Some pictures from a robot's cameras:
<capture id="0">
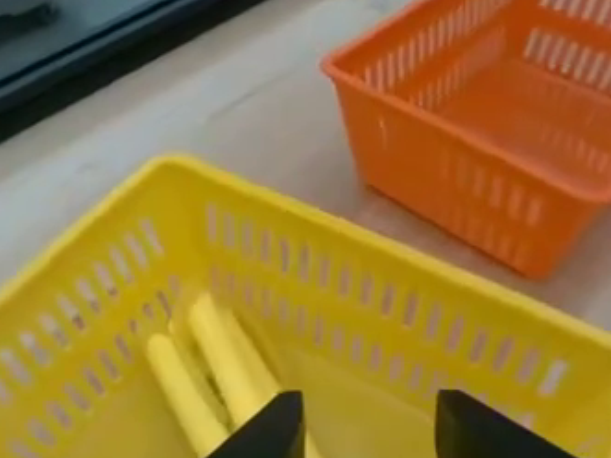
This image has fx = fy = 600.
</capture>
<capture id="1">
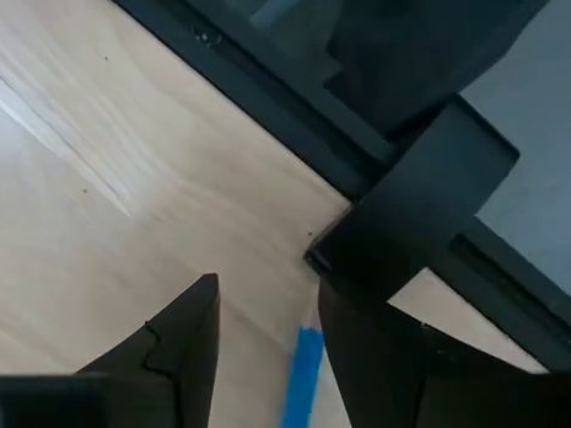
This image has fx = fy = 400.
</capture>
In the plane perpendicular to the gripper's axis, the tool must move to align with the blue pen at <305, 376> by 1 centimetre right and 3 centimetres down.
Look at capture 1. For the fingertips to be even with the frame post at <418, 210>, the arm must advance 1 centimetre.
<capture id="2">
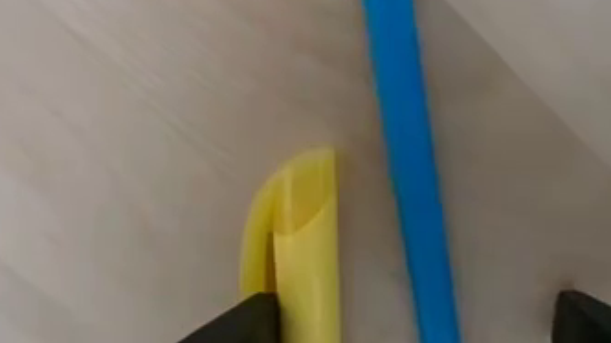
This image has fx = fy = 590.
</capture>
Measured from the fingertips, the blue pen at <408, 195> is 2 centimetres away.
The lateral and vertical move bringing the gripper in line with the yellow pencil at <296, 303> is 2 centimetres left and 0 centimetres up.
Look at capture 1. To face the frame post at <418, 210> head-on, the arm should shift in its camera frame up.
